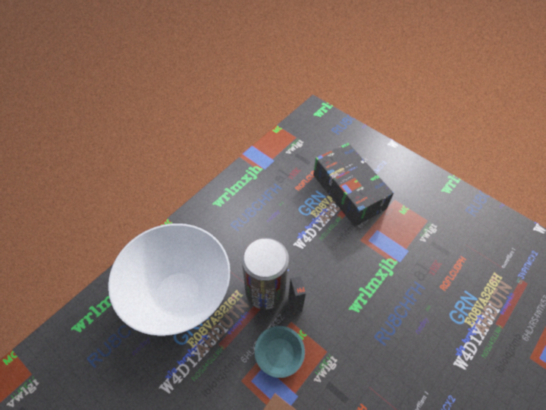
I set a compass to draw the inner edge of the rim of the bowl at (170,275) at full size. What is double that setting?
around 174 millimeters

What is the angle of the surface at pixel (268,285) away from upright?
around 0 degrees

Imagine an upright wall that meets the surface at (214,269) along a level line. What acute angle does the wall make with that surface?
around 40 degrees

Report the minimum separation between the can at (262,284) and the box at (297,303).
around 6 millimeters

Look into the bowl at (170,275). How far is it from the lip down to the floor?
around 67 millimeters

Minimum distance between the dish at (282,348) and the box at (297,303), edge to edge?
around 27 millimeters

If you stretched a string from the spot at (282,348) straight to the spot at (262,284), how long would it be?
around 121 millimeters

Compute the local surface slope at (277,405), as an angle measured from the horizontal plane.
around 0 degrees

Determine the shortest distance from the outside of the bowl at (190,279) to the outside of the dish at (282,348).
around 82 millimeters

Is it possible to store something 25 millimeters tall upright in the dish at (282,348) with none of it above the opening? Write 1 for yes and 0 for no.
0

